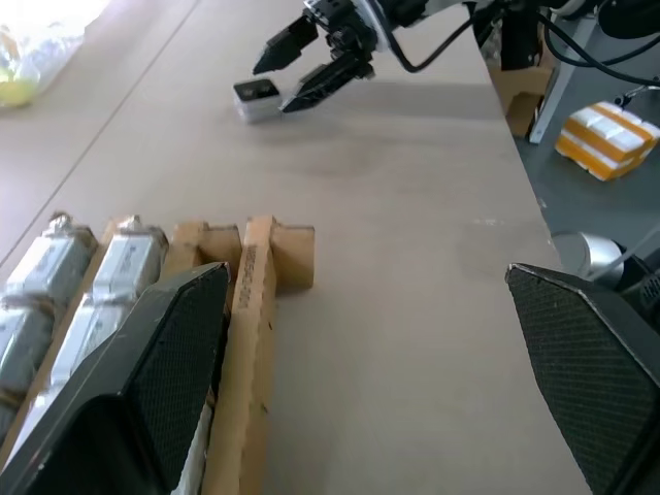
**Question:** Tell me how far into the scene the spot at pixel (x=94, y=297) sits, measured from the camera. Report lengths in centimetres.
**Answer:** 19.9

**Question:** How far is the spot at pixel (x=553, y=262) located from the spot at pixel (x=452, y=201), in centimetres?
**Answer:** 8.4

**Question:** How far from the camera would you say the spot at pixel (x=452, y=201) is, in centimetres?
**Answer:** 31.6

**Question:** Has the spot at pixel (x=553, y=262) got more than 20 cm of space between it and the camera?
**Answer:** Yes

